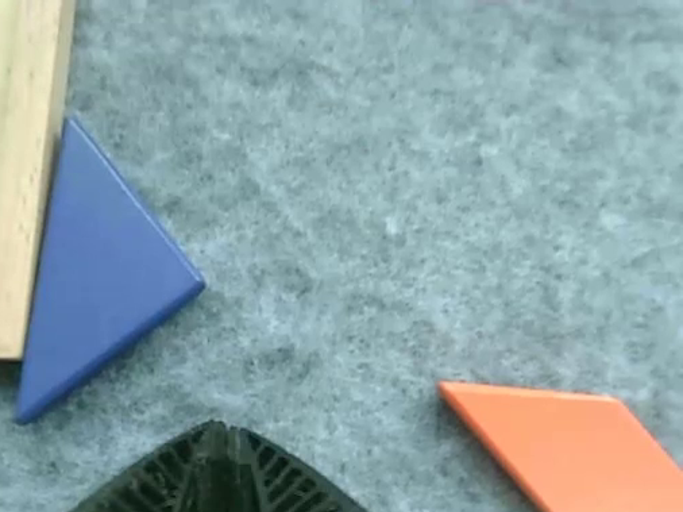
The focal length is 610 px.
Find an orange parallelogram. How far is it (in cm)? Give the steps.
Location: (574, 466)
Edges: (536, 504), (635, 416)
Size in the image = √((635 − 536)² + (504 − 416)²) = 132 px
Physical size ≈ 2.7 cm
Distance = focal length × physical size / size in the image = 610 × 2.7 / 132 = 12.5 cm
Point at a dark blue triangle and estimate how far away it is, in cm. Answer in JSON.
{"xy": [96, 276], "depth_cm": 12.6}
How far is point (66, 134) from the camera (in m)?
0.13
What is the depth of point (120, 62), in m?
0.14
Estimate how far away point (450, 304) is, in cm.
13.6
